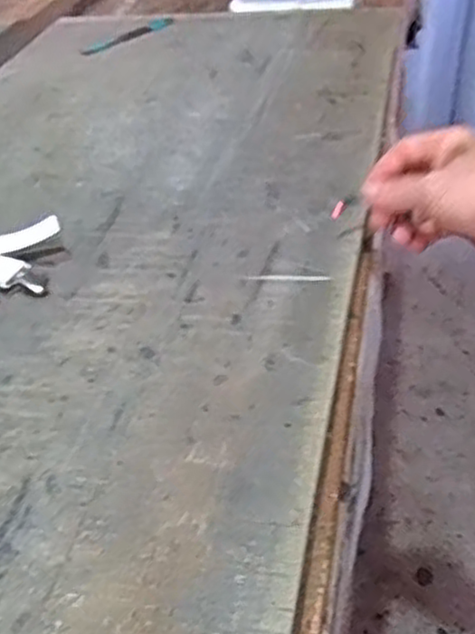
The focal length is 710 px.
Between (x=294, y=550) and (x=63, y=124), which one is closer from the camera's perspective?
(x=294, y=550)

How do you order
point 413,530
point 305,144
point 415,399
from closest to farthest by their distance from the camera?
1. point 305,144
2. point 413,530
3. point 415,399

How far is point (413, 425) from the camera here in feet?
5.091

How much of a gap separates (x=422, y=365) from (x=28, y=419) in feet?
4.602

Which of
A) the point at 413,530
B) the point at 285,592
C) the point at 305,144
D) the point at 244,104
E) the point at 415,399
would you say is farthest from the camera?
the point at 415,399

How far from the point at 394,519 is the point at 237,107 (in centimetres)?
85.3

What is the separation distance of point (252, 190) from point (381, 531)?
867 mm

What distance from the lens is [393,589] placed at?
120.4 cm

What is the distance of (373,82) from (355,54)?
10.7 cm

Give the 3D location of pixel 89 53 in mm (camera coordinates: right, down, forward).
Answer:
(-202, -350, 1042)

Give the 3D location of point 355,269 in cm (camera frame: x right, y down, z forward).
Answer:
(8.9, -3.3, 54.7)

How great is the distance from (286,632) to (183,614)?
49mm

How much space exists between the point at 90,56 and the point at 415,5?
798mm

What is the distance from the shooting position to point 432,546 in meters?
1.269

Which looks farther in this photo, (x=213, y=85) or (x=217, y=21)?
(x=217, y=21)

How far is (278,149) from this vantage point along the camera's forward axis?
0.732 m

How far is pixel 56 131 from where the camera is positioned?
81.7 cm

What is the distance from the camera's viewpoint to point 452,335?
5.812 ft

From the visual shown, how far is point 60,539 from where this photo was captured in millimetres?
355

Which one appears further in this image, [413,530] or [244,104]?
[413,530]

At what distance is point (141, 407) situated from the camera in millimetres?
436

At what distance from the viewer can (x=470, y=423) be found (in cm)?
154.8

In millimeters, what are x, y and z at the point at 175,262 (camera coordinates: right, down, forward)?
(-49, -40, 575)
